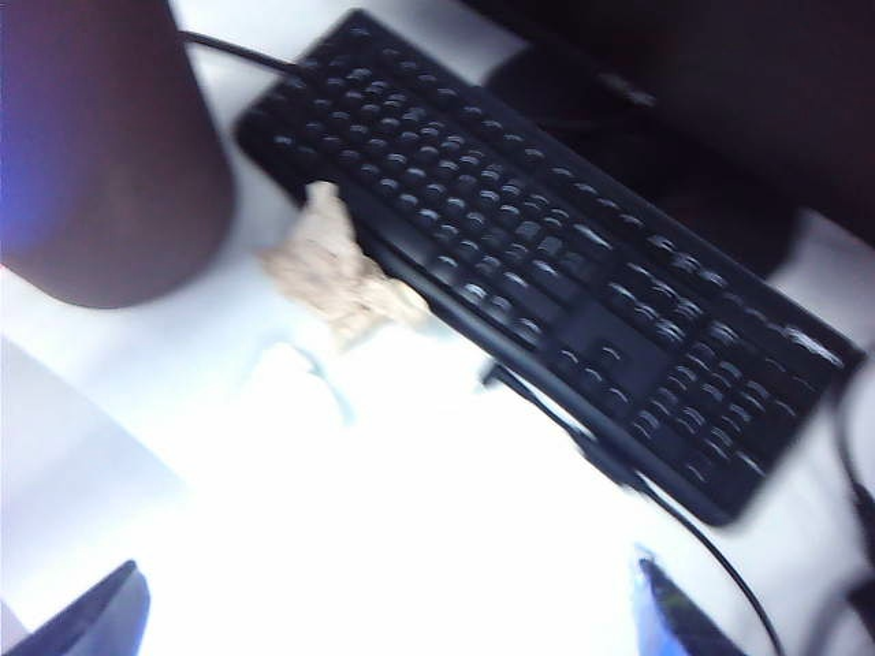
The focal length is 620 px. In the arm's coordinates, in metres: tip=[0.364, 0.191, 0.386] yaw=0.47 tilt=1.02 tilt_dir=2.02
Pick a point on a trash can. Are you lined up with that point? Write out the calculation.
Trash can: pixel (111, 152)
Spot straight below the gripper: (418, 622)
Gap right in the picture: about -0.156 m
Gap up in the picture: about 0.201 m
Picture right, in the arm's axes = (cos(yaw), sin(yaw)) = (cos(0.47), sin(0.47)) = (0.892, 0.453)
Picture up, in the arm's axes = (-sin(yaw), cos(yaw)) = (-0.453, 0.892)
Move = gap right * picture right + gap up * picture up = -0.156 * (0.892, 0.453) + 0.201 * (-0.453, 0.892) = (-0.230, 0.109) m
Goal = tip + move = (0.364, 0.191) + (-0.230, 0.109) = (0.134, 0.300) m
Length of the move = sqrt((-0.230)^2 + 0.109^2) = 0.255 m
Lined up (within 0.02 m)? 0.255 >= 0.02, so no
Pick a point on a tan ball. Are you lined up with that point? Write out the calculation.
Tan ball: pixel (331, 267)
Spot straight below the gripper: (418, 622)
Gap right in the picture: about -0.071 m
Gap up in the picture: about 0.228 m
Picture right, in the arm's axes = (cos(yaw), sin(yaw)) = (cos(0.47), sin(0.47)) = (0.892, 0.453)
Picture up, in the arm's axes = (-sin(yaw), cos(yaw)) = (-0.453, 0.892)
Move = gap right * picture right + gap up * picture up = -0.071 * (0.892, 0.453) + 0.228 * (-0.453, 0.892) = (-0.167, 0.171) m
Goal = tip + move = (0.364, 0.191) + (-0.167, 0.171) = (0.197, 0.362) m
Length of the move = sqrt((-0.167)^2 + 0.171^2) = 0.239 m
Lined up (within 0.02 m)? 0.239 >= 0.02, so no
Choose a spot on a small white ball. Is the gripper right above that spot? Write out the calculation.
Small white ball: pixel (294, 381)
Spot straight below the gripper: (418, 622)
Gap right in the picture: about -0.089 m
Gap up in the picture: about 0.145 m
Picture right, in the arm's axes = (cos(yaw), sin(yaw)) = (cos(0.47), sin(0.47)) = (0.892, 0.453)
Picture up, in the arm's axes = (-sin(yaw), cos(yaw)) = (-0.453, 0.892)
Move = gap right * picture right + gap up * picture up = -0.089 * (0.892, 0.453) + 0.145 * (-0.453, 0.892) = (-0.145, 0.089) m
Goal = tip + move = (0.364, 0.191) + (-0.145, 0.089) = (0.219, 0.280) m
Length of the move = sqrt((-0.145)^2 + 0.089^2) = 0.170 m
Lined up (within 0.02 m)? 0.170 >= 0.02, so no
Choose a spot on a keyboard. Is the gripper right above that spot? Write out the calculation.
Keyboard: pixel (547, 261)
Spot straight below the gripper: (418, 622)
Gap right in the picture: about 0.081 m
Gap up in the picture: about 0.226 m
Picture right, in the arm's axes = (cos(yaw), sin(yaw)) = (cos(0.47), sin(0.47)) = (0.892, 0.453)
Picture up, in the arm's axes = (-sin(yaw), cos(yaw)) = (-0.453, 0.892)
Move = gap right * picture right + gap up * picture up = 0.081 * (0.892, 0.453) + 0.226 * (-0.453, 0.892) = (-0.030, 0.238) m
Goal = tip + move = (0.364, 0.191) + (-0.030, 0.238) = (0.334, 0.429) m
Length of the move = sqrt((-0.030)^2 + 0.238^2) = 0.240 m
Lined up (within 0.02 m)? 0.240 >= 0.02, so no
